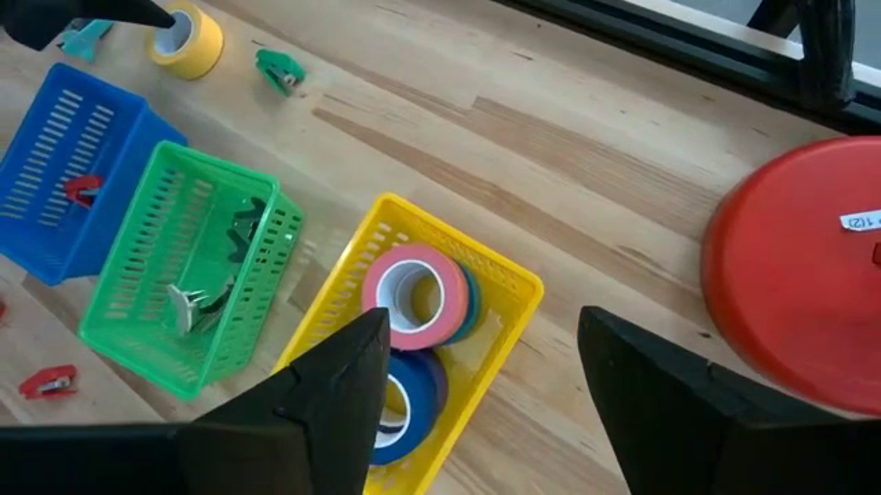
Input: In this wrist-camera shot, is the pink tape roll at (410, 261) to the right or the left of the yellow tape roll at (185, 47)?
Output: right
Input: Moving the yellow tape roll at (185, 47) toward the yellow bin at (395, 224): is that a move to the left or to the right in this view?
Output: right
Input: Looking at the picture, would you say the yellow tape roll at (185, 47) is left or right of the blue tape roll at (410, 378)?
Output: left
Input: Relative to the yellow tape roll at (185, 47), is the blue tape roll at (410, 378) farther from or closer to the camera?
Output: closer
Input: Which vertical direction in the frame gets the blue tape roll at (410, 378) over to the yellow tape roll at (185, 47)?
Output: up
